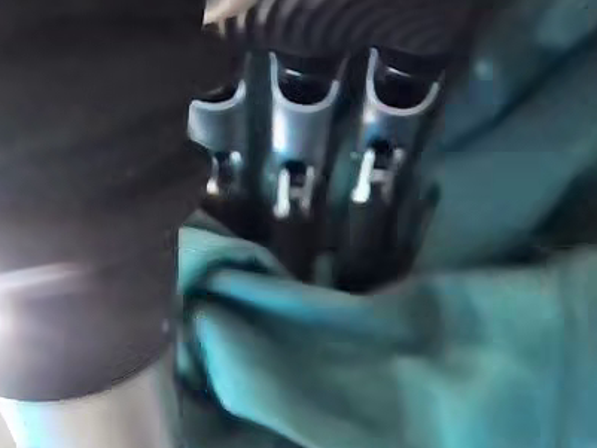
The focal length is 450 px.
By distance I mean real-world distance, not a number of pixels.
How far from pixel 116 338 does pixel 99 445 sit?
2.6cm

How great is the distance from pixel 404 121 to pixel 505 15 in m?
0.03

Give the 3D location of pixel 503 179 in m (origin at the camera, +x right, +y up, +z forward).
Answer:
(0.050, 0.011, 0.115)

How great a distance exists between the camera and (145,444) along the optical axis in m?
0.08

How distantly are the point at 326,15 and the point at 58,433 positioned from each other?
3.27 inches

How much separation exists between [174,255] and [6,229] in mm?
22

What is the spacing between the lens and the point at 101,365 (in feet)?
0.23

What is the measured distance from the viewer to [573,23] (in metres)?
0.10

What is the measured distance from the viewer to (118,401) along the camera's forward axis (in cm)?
7.6

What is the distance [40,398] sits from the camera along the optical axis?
6.8 cm

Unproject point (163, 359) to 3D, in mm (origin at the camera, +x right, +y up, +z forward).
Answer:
(-25, -25, 81)

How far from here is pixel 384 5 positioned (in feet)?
0.26

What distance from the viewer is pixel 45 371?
0.07 meters

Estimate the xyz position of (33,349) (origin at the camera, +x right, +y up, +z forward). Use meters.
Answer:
(-0.040, -0.019, 0.065)

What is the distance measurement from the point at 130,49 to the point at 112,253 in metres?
0.03

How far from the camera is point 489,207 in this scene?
0.12m

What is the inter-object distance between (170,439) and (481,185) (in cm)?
9.5

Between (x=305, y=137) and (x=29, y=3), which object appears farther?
(x=305, y=137)

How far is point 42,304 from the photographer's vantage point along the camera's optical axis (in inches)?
2.46

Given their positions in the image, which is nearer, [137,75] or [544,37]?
[137,75]

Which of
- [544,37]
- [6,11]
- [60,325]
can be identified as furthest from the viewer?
[544,37]

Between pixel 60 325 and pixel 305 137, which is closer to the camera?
pixel 60 325

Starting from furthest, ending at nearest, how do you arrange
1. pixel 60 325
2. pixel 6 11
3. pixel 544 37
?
pixel 544 37 → pixel 60 325 → pixel 6 11
